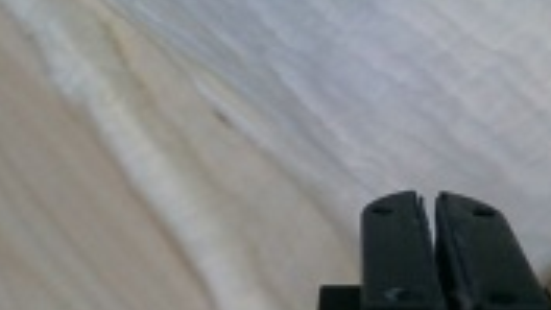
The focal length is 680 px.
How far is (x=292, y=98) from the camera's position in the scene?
0.193m

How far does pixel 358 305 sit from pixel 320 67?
0.122 m

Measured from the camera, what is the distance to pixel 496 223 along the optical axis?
9.0 centimetres

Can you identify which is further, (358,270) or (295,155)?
(295,155)

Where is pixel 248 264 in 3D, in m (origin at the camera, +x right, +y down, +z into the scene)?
(-0.006, 0.026, 0.163)

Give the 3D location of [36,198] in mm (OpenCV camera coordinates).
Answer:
(-63, 12, 190)

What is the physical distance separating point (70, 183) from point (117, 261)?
31 mm

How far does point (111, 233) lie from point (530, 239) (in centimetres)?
10.3

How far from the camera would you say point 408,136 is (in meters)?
0.176

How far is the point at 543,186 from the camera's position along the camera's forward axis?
158mm

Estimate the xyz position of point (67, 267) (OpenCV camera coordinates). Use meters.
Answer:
(-0.051, 0.028, 0.174)

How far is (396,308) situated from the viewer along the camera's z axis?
7.3 cm

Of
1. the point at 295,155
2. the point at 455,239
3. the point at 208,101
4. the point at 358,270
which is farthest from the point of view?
the point at 208,101

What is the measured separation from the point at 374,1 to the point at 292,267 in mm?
93

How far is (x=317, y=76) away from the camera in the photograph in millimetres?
197

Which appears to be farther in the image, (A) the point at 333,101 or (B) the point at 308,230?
(A) the point at 333,101

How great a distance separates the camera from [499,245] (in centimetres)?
8.4

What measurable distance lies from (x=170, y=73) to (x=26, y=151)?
0.046 metres

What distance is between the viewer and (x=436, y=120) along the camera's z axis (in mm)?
177

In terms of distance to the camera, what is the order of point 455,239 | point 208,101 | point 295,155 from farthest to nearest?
point 208,101 > point 295,155 > point 455,239

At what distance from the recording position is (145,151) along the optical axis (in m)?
0.192

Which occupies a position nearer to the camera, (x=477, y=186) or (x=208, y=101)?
(x=477, y=186)

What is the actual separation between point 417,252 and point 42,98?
0.520 feet
